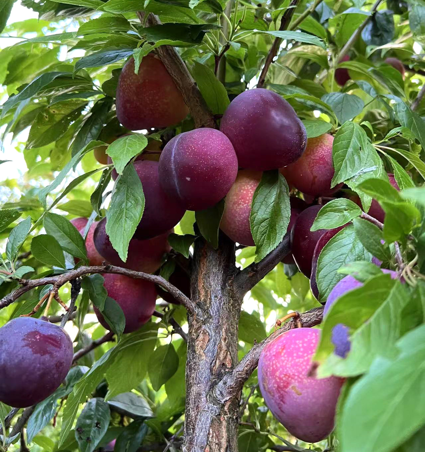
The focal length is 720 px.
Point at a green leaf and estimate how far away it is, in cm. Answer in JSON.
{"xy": [125, 210], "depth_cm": 43.6}
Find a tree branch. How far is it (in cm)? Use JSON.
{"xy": [181, 78], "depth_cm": 49.5}
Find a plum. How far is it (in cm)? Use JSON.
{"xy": [297, 386], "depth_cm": 36.8}
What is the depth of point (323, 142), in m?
0.51
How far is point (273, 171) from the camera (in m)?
0.48
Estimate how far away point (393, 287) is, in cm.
29.9
